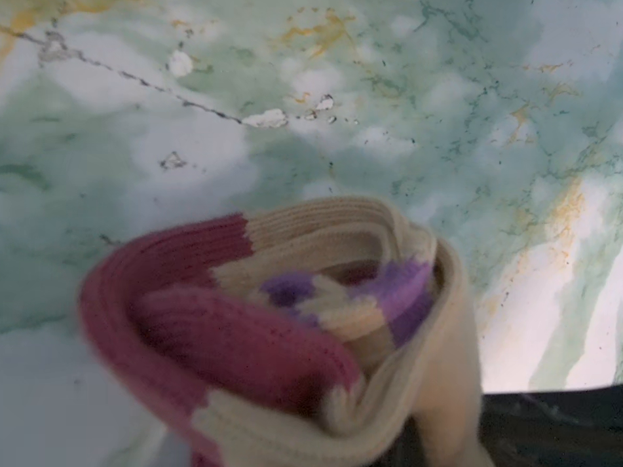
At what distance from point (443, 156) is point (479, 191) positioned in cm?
2.1

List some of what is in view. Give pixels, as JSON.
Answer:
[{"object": "socks", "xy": [296, 336]}]

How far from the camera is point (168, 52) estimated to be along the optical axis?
99 mm

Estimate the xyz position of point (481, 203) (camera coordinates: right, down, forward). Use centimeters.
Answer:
(6.2, -1.0, 15.1)

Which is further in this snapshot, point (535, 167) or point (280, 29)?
point (535, 167)

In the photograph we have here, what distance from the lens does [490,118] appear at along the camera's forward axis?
150 millimetres

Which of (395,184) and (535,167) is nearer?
(395,184)

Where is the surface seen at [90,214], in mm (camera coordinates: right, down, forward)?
(-43, -4, 96)

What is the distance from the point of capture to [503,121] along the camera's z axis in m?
0.153

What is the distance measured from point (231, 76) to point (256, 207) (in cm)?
3.0

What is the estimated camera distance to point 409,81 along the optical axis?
0.131 metres

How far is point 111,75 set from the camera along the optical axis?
3.73 inches

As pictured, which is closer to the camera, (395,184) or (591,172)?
(395,184)

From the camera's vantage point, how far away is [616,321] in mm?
205

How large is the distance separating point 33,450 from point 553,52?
0.199m

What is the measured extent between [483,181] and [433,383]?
92 mm

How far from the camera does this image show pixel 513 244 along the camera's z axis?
0.161 metres

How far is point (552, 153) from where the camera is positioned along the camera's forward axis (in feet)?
0.557
